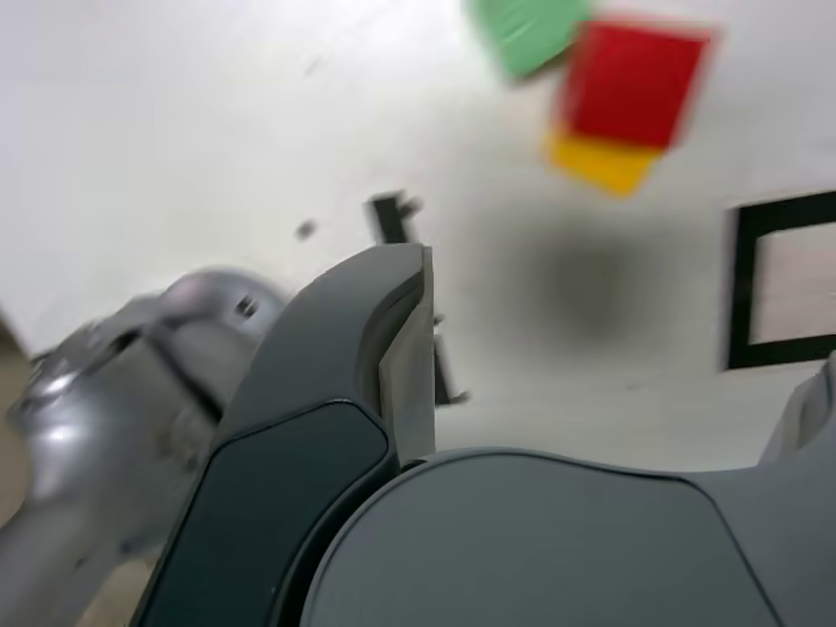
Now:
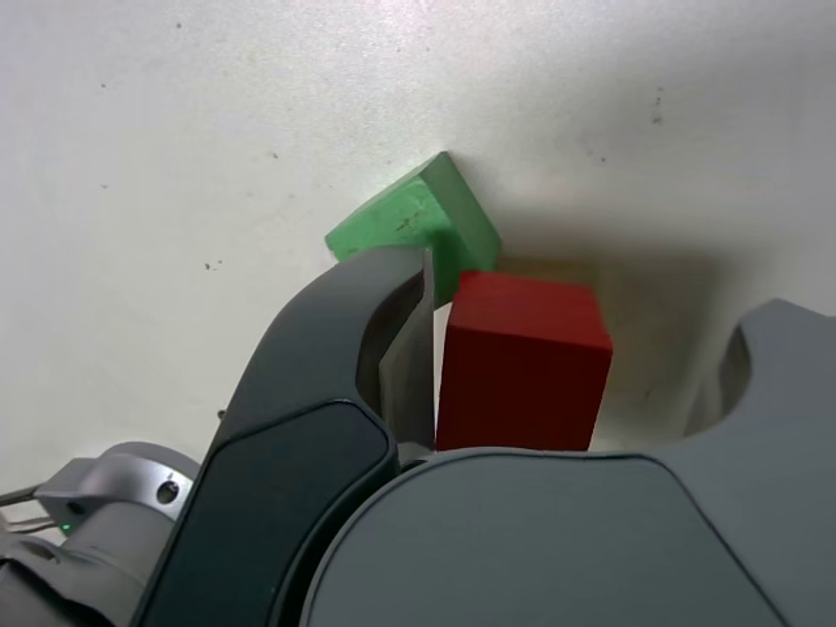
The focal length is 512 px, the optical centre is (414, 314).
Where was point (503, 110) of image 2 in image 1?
out of view
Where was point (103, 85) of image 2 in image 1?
out of view
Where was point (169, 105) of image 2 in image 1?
out of view
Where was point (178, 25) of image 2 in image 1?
out of view
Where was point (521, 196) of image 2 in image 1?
out of view
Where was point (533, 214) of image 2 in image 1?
out of view
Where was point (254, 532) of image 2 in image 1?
on the gripper
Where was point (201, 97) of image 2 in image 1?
out of view
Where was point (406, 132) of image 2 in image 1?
out of view
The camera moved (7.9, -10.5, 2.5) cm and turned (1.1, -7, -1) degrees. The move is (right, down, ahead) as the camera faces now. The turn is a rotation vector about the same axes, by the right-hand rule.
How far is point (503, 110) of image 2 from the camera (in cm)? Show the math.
Match in image 1: out of view, so can't triangulate
Depth ≈ 16.9 cm
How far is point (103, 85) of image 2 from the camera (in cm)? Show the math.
Match in image 1: out of view, so can't triangulate
Depth ≈ 19.9 cm
